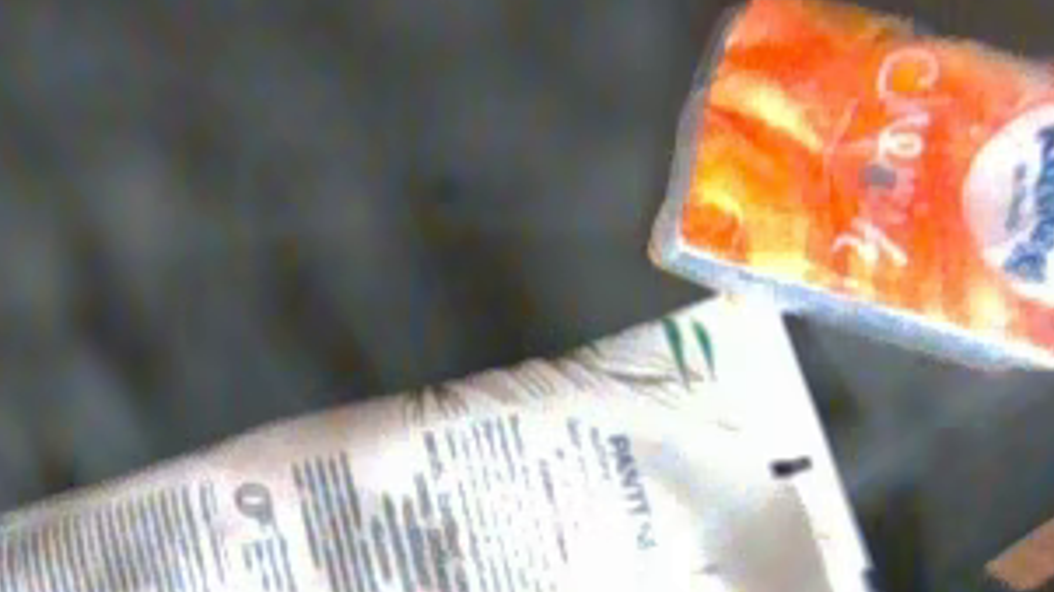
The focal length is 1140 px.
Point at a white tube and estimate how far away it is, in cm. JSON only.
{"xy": [544, 541], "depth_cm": 19.6}
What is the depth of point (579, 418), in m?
0.197
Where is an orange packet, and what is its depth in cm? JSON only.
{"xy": [894, 155], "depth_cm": 19.7}
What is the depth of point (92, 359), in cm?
23.0
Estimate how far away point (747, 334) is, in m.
0.213
